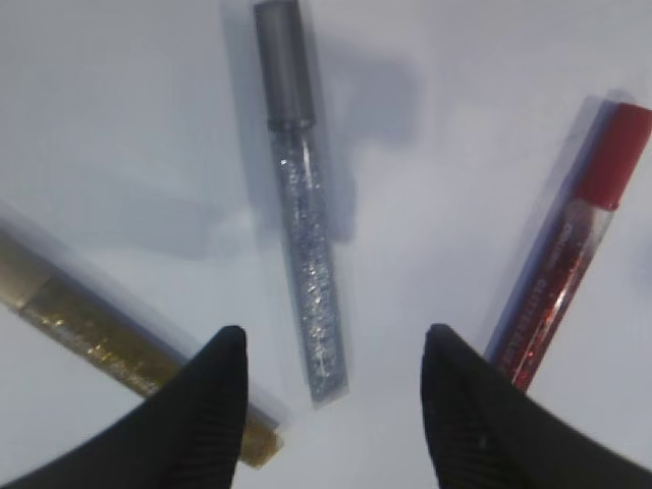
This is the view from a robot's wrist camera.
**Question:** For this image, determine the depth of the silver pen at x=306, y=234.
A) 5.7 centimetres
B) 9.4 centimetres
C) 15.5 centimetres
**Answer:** C

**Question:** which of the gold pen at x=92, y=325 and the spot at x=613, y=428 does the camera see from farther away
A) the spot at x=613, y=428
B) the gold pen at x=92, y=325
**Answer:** A

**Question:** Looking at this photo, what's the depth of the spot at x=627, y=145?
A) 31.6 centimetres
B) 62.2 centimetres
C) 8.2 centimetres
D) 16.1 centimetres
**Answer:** D

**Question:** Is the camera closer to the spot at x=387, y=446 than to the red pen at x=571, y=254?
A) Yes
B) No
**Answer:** B

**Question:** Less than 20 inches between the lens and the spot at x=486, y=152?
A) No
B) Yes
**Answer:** B

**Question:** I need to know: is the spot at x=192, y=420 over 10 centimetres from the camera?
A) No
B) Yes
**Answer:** A

